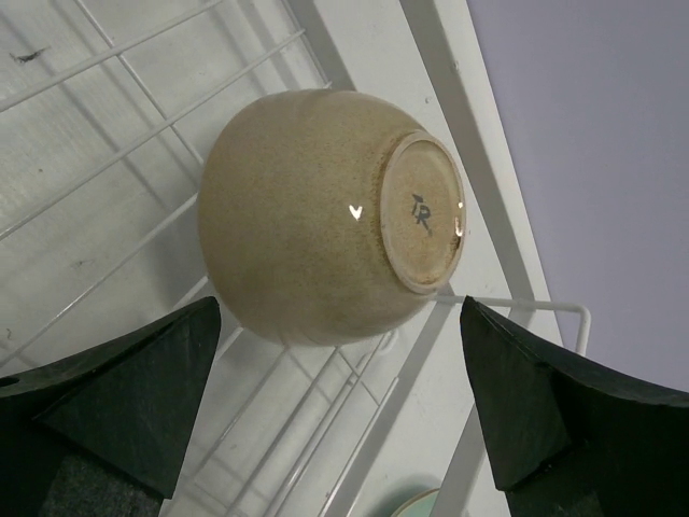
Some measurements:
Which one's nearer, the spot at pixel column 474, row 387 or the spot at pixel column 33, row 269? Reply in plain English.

Looks like the spot at pixel column 474, row 387.

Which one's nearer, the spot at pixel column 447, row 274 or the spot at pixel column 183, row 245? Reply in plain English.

Looks like the spot at pixel column 447, row 274.

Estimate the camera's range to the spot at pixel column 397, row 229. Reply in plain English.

It's about 5.7 in away.

